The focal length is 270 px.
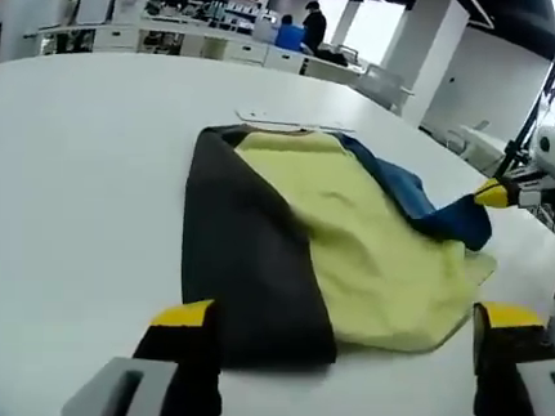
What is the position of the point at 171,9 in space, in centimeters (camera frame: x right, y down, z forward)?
(-267.3, -419.3, 450.8)

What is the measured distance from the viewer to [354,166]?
0.430 metres

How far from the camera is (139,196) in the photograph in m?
0.266

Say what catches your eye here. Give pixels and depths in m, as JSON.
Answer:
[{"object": "black panel", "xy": [242, 262], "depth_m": 0.209}]

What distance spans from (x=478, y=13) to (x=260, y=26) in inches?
144.74

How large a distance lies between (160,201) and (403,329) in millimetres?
257

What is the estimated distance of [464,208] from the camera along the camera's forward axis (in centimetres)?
30.1

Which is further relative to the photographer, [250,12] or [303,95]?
[250,12]

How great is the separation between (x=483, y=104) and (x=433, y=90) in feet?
3.235

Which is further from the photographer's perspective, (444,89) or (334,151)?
(444,89)

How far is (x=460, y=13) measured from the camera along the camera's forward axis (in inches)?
109.89

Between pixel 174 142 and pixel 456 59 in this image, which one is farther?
pixel 456 59

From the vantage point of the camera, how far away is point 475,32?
3214 mm

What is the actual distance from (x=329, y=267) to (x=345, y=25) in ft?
22.240

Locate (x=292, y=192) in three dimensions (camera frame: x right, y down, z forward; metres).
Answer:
(0.019, -0.019, 0.328)

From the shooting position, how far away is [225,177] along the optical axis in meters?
0.285

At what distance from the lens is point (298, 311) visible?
0.171 meters

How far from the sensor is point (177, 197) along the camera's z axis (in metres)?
0.280
